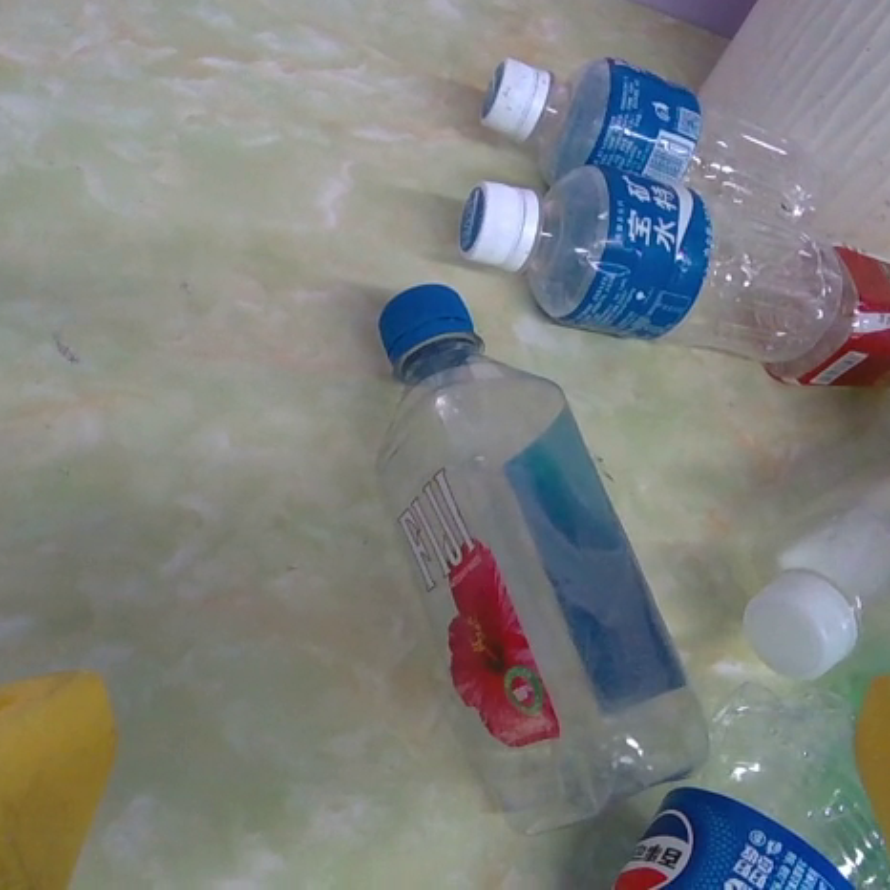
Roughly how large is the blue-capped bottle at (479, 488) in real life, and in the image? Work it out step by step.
True span: about 15.6 cm
Opposite edges: (397, 296), (611, 797)
Span in pixels = sqrt((611 - 397)^2 + (797 - 296)^2) = 545 px
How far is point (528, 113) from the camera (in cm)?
32.1
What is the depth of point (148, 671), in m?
0.194
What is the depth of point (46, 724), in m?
0.081
